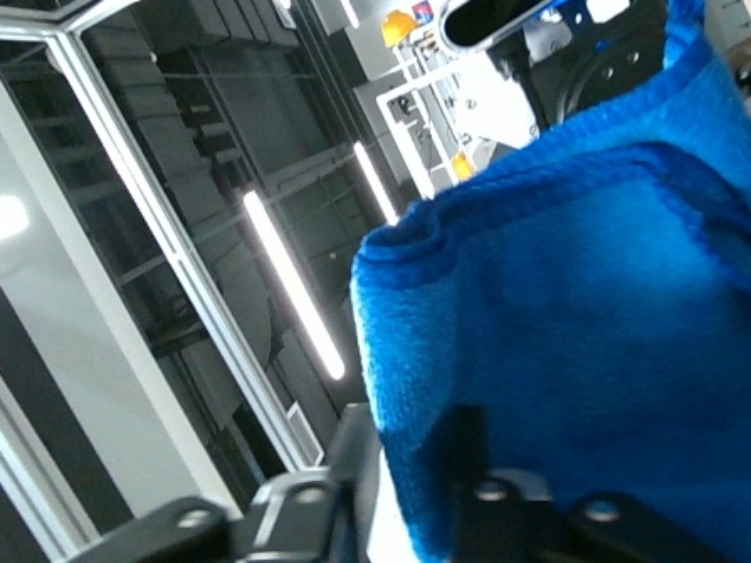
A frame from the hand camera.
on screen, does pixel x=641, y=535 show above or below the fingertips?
Below.
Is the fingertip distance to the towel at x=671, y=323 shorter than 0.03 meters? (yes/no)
No.
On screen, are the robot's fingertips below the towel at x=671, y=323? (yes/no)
Yes.
